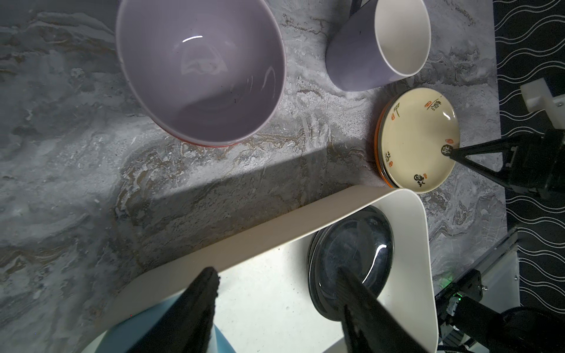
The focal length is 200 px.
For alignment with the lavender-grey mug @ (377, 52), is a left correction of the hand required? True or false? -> False
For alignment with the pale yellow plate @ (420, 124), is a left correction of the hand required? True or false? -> False
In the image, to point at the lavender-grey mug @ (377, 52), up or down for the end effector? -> Looks like up.
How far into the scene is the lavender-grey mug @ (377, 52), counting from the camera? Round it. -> Approximately 20 cm.
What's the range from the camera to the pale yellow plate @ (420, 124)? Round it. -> 33 cm.
